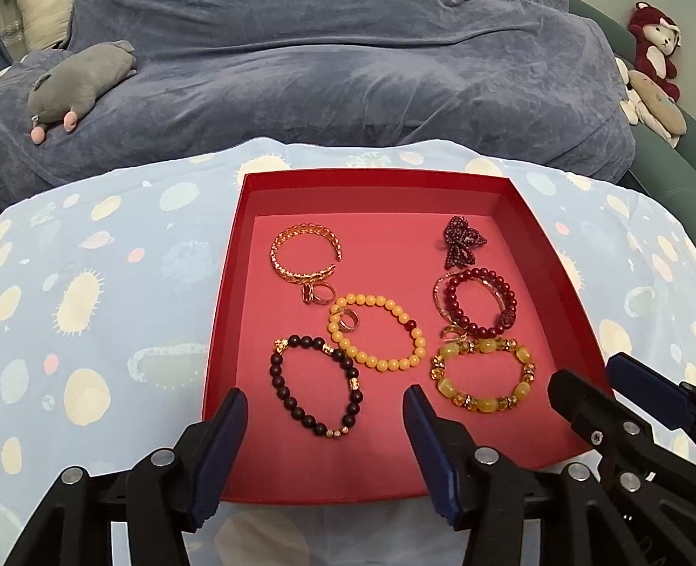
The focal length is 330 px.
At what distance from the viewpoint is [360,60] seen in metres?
0.748

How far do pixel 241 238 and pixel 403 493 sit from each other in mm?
206

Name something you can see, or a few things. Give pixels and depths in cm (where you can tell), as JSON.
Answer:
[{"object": "patterned tabletop", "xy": [53, 332], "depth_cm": 20.6}, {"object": "dark bead bracelet", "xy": [315, 386]}, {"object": "yellow bead bracelet", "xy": [377, 339]}, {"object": "red tray", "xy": [237, 278], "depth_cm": 22.1}]

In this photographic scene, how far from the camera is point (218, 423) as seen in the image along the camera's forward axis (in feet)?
0.295

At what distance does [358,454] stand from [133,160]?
854 millimetres

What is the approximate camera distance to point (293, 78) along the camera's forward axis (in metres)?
0.682

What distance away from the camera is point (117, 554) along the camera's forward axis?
11.5 cm

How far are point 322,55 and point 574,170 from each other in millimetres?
826

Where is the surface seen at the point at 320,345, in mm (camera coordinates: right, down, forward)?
(-18, 41, 215)

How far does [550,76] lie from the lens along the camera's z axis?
0.799m

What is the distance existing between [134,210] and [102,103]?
716 millimetres

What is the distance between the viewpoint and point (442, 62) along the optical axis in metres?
0.849

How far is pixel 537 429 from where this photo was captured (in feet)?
0.611

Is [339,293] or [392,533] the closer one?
[392,533]

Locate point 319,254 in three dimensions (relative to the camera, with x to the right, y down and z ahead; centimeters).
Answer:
(-2.3, -2.3, 27.0)

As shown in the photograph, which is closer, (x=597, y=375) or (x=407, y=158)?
(x=597, y=375)

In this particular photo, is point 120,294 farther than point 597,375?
Yes

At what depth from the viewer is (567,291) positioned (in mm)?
207
